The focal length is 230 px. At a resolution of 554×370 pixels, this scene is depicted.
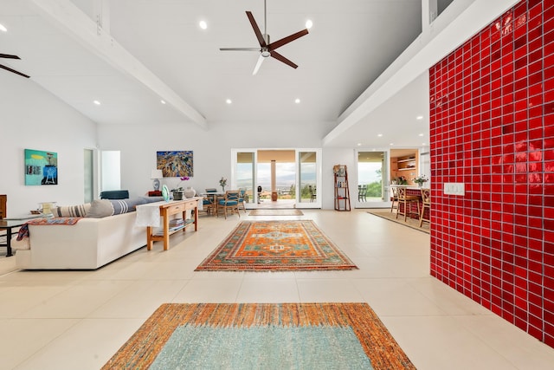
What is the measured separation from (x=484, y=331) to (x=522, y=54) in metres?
1.96

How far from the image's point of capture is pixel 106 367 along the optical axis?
1.30m

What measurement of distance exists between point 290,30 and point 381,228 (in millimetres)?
4538

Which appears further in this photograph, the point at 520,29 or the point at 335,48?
the point at 335,48

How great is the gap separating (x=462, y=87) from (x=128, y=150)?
9.61 meters

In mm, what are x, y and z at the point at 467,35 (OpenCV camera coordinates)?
(1661, -1303, 2027)

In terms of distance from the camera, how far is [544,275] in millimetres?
1506

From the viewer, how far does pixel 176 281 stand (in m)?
2.48

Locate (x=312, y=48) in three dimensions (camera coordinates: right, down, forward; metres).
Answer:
(0.79, -3.00, 5.14)

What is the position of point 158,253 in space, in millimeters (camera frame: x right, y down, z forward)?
(-1764, 1021, 3477)

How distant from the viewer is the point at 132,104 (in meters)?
7.31

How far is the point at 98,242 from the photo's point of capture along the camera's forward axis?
2.78m

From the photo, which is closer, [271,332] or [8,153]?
[271,332]

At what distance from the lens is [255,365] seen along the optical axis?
131cm

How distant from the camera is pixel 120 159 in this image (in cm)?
851

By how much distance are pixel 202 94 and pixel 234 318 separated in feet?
21.1

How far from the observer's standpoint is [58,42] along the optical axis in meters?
4.93

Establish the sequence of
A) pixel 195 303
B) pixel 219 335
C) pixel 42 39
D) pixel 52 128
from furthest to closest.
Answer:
1. pixel 52 128
2. pixel 42 39
3. pixel 195 303
4. pixel 219 335

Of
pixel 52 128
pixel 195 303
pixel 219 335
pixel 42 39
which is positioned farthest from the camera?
pixel 52 128

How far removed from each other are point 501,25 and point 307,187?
24.0ft

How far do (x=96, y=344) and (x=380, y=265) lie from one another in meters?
2.80

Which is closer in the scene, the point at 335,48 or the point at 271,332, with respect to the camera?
the point at 271,332

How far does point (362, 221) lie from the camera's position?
6.04 metres
